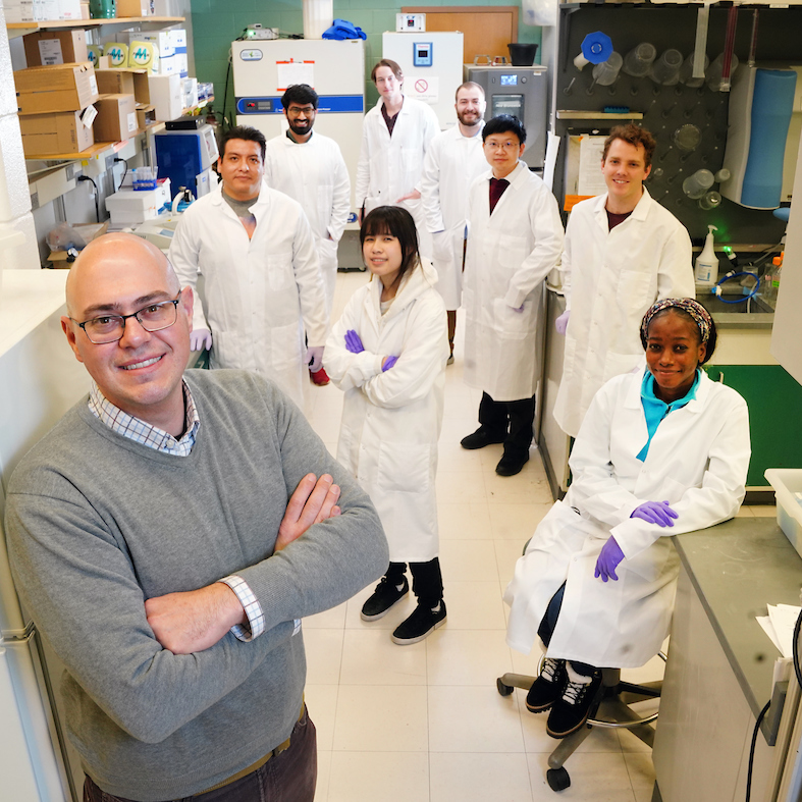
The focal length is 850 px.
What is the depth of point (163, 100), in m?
4.72
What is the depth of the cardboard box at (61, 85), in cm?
320.3
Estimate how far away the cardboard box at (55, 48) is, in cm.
340.6
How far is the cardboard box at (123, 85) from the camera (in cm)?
424.8
